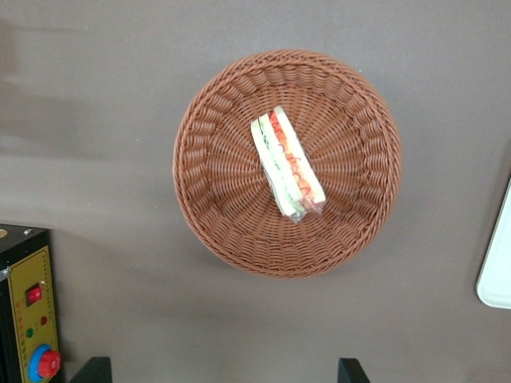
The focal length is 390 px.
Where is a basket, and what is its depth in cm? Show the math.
Pixel: (340, 120)
Edge pixels: (287, 50), (287, 277)
Span in pixels = 277 − 50 = 227 px
Real span ≈ 28.9 cm
Depth = focal length × real span / span in pixels = 390 × 28.9 / 227 = 49.7 cm
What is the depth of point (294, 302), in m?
0.611
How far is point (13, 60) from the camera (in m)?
0.525
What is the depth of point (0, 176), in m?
0.578
